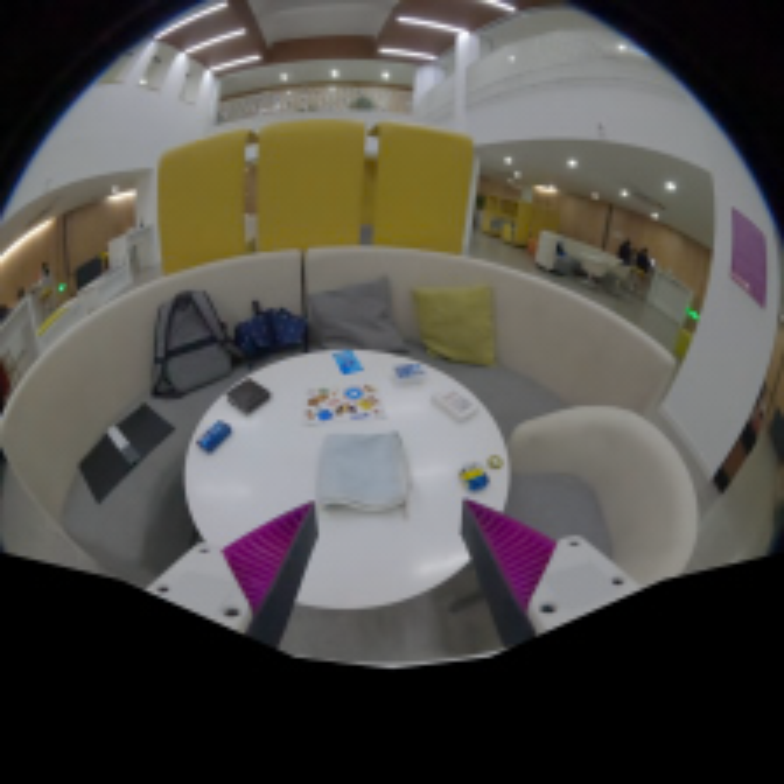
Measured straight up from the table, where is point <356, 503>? Its height is 15 millimetres.
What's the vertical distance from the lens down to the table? It's 555 millimetres up.
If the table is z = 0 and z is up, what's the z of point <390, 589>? Its height is 0 millimetres.
